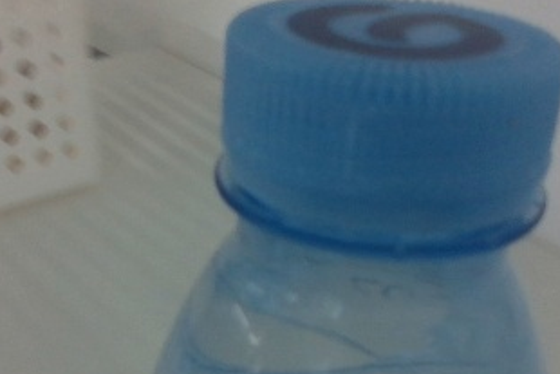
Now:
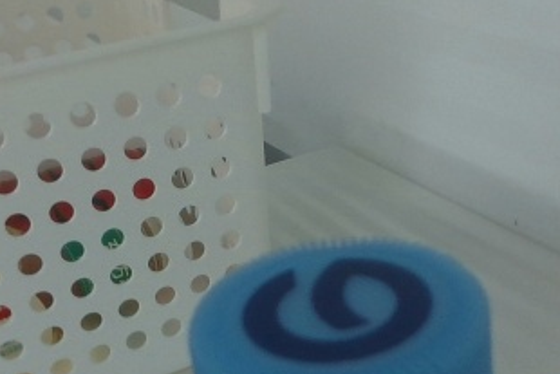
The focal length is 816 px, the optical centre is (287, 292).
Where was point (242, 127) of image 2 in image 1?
[71, 1]
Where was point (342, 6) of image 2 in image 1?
out of view
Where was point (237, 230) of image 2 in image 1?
[70, 90]
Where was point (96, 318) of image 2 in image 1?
out of view
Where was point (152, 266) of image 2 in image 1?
out of view
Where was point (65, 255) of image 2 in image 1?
out of view
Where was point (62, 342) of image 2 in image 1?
out of view
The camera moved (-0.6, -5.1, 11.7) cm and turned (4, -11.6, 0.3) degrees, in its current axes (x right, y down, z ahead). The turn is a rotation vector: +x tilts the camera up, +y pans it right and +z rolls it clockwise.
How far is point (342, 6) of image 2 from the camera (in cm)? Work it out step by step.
Match in image 1: out of view, so can't triangulate
Estimated depth ≈ 52.3 cm
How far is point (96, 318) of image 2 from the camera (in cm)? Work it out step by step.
Match in image 1: out of view, so can't triangulate
Estimated depth ≈ 32.6 cm
